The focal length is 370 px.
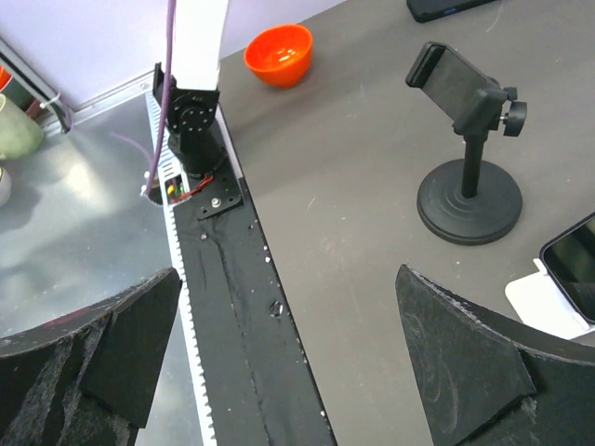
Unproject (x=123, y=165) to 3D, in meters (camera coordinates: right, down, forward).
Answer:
(-0.295, -0.102, 0.614)

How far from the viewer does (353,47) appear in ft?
2.00

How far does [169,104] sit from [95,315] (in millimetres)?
390

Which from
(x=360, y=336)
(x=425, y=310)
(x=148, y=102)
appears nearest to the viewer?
(x=425, y=310)

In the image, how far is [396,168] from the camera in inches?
18.72

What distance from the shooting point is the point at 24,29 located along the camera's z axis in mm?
602

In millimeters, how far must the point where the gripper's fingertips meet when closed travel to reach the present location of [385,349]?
266

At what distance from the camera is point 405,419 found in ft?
1.11

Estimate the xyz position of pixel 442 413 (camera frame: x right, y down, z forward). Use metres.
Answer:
(0.042, 0.054, 0.104)

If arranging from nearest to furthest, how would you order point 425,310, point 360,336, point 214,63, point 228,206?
1. point 425,310
2. point 360,336
3. point 214,63
4. point 228,206

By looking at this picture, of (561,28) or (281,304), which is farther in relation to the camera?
(561,28)

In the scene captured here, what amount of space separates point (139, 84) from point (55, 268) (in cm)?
38.8

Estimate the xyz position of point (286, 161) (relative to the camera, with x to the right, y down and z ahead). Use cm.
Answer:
(-1.5, -9.4, 52.9)

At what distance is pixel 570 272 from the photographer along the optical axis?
29.9 cm

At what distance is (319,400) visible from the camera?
36.6cm

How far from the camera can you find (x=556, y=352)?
0.07m

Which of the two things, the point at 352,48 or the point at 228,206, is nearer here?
the point at 228,206

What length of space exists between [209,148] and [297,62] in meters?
0.19

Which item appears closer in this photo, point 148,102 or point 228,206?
point 228,206

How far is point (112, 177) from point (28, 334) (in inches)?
23.26

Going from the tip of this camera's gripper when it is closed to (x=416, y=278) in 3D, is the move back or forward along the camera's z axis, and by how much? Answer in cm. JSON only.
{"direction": "back", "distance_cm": 2.0}

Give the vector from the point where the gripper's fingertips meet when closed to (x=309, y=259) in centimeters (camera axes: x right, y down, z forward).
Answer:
(1.8, 2.1, 29.6)

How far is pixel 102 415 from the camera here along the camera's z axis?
0.295 feet

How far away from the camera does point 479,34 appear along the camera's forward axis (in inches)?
21.78

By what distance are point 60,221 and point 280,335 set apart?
0.43 metres

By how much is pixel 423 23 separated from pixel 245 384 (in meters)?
0.61

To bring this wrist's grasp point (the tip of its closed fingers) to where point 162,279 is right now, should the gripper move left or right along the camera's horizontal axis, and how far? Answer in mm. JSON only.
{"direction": "left", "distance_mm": 45}
